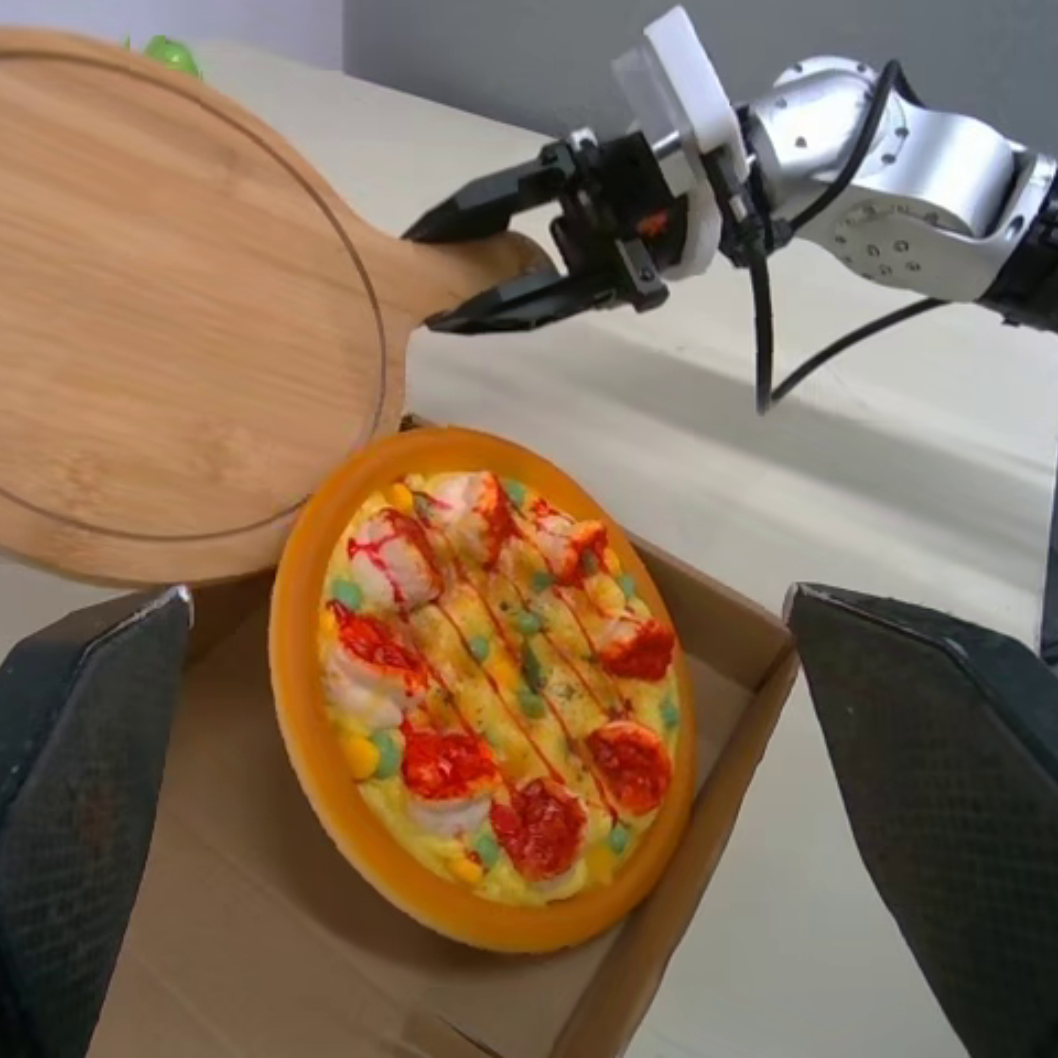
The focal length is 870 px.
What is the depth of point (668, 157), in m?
0.29
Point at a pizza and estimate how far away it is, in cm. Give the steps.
Location: (477, 673)
Edge pixels: (362, 453), (602, 932)
Span in the image = √((602 - 362)² + (932 - 453)²) = 536 px
Actual span ≈ 15.9 cm
Distance = focal length · actual span / span in the image = 870 · 15.9 / 536 = 25.8 cm
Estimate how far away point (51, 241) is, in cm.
25.5
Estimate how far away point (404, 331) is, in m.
0.33
